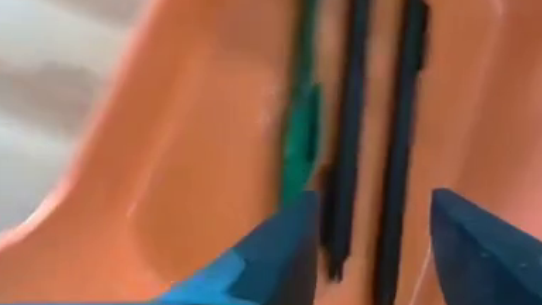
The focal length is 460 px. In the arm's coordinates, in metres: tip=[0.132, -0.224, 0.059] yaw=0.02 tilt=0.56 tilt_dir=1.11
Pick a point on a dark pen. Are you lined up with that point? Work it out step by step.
Dark pen: pixel (415, 10)
Where the gripper would land: (313, 200)
Error right in the picture ≈ 0.044 m
Error up in the picture ≈ 0.080 m
Picture right, in the arm's axes = (cos(yaw), sin(yaw)) = (cos(0.02), sin(0.02)) = (1.000, 0.020)
Picture up, in the arm's axes = (-sin(yaw), cos(yaw)) = (-0.020, 1.000)
Move = error right × picture right + error up × picture up = 0.044 × (1.000, 0.020) + 0.080 × (-0.020, 1.000) = (0.042, 0.081) m
Goal = tip + move = (0.132, -0.224) + (0.042, 0.081) = (0.174, -0.143) m
Length of the move = √(0.042² + 0.081²) = 0.091 m
Lined up (within 0.02 m)? 0.091 ≥ 0.02, so no
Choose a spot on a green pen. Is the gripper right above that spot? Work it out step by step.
Green pen: pixel (302, 123)
Where the gripper would land: (313, 200)
Error right in the picture ≈ -0.004 m
Error up in the picture ≈ 0.029 m
Picture right, in the arm's axes = (cos(yaw), sin(yaw)) = (cos(0.02), sin(0.02)) = (1.000, 0.020)
Picture up, in the arm's axes = (-sin(yaw), cos(yaw)) = (-0.020, 1.000)
Move = error right × picture right + error up × picture up = -0.004 × (1.000, 0.020) + 0.029 × (-0.020, 1.000) = (-0.005, 0.029) m
Goal = tip + move = (0.132, -0.224) + (-0.005, 0.029) = (0.127, -0.195) m
Length of the move = √((-0.005)² + 0.029²) = 0.029 m
Lined up (within 0.02 m)? 0.029 ≥ 0.02, so no
